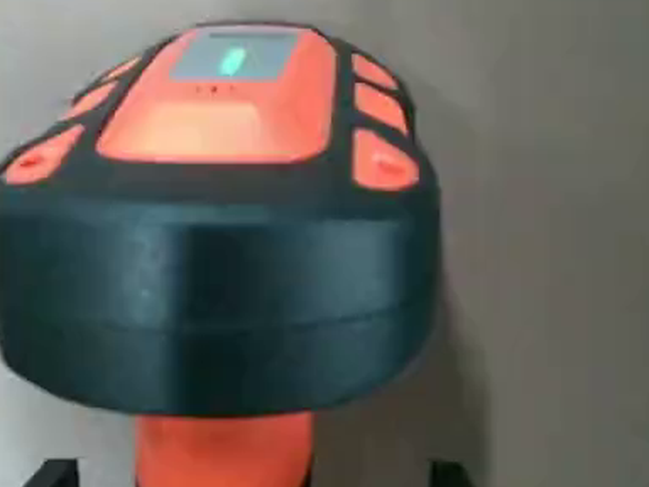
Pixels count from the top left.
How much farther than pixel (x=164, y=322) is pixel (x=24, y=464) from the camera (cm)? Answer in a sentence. The camera's distance to pixel (x=24, y=464) is greater than its distance to pixel (x=164, y=322) by 9.6 centimetres.
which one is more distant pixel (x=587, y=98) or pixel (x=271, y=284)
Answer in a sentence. Comparing how far pixel (x=587, y=98) and pixel (x=271, y=284) are from the camera, the farther is pixel (x=587, y=98).
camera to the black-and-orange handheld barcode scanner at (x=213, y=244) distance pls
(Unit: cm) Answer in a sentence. The z-distance from the camera to the black-and-orange handheld barcode scanner at (x=213, y=244) is 8.0 centimetres.
